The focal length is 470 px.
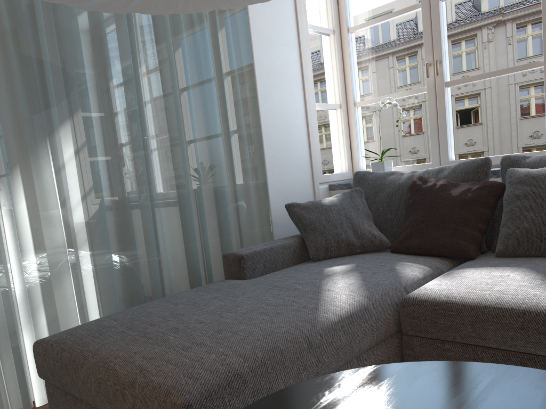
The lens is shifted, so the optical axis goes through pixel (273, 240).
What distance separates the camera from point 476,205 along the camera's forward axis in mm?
2239

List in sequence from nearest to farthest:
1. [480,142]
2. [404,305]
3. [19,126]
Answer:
[404,305] → [19,126] → [480,142]

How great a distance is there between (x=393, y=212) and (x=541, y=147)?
5785 cm

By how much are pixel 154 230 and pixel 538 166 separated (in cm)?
186

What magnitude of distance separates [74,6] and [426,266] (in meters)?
1.71

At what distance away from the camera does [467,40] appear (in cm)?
5480

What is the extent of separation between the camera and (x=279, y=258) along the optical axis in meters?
2.48

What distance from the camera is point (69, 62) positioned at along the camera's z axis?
80.4 inches

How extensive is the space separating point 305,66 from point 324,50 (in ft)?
121

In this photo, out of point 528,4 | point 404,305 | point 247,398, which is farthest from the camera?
point 528,4

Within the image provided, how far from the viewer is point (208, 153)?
2601 millimetres

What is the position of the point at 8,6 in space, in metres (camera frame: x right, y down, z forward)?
(-1.05, -0.93, 1.87)

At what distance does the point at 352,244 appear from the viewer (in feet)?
8.26

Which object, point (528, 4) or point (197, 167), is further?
point (528, 4)

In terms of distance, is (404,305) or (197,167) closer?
(404,305)

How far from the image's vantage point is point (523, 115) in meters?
52.5

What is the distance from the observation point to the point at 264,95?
2.92 meters

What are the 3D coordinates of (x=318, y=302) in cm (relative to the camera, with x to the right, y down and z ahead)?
(17, 23, 171)

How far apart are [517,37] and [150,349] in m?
61.0

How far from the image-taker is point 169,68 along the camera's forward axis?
7.92 feet

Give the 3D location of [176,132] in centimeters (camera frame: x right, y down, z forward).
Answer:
(-50, -56, 245)

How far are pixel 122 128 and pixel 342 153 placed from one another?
66.1 feet

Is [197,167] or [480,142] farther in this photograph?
[480,142]
